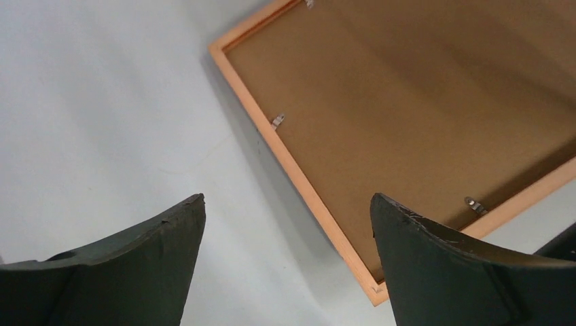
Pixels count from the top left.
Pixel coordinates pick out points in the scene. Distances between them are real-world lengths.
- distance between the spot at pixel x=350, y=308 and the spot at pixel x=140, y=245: 28.8 centimetres
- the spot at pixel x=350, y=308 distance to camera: 31.6 centimetres
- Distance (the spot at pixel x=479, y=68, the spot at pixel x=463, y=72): 1.7 centimetres
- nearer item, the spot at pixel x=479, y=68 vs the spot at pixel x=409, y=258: the spot at pixel x=409, y=258
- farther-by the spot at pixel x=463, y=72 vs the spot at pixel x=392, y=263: 20.6 centimetres
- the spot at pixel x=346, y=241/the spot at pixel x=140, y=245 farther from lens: the spot at pixel x=346, y=241
